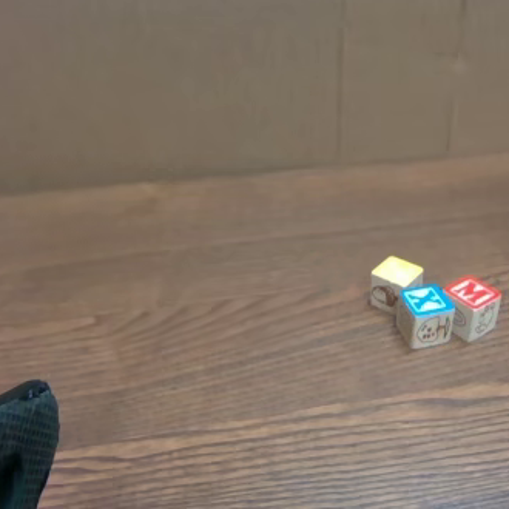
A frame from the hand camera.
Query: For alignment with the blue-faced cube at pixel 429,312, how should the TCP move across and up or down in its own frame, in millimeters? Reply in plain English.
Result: The in-plane displacement from the gripper axis to the blue-faced cube at pixel 429,312 amounts to 79 mm to the right and 125 mm down.
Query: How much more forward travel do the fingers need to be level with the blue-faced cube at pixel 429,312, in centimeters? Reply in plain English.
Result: The axial distance from the jaws to the blue-faced cube at pixel 429,312 is 20.9 cm.
